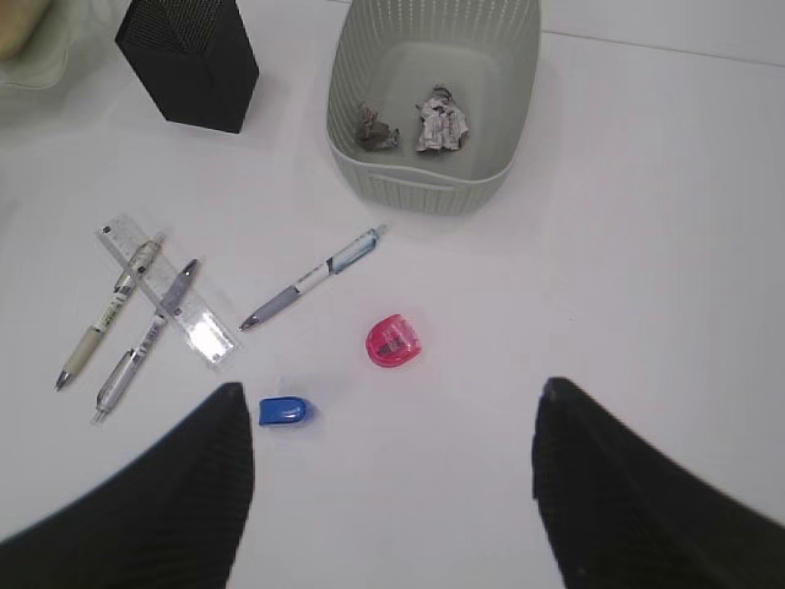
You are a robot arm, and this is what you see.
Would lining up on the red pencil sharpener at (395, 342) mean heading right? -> yes
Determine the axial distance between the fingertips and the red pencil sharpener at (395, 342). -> Looks like 31.3 centimetres.
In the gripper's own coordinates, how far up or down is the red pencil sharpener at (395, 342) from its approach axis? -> Shift 17.7 centimetres down.
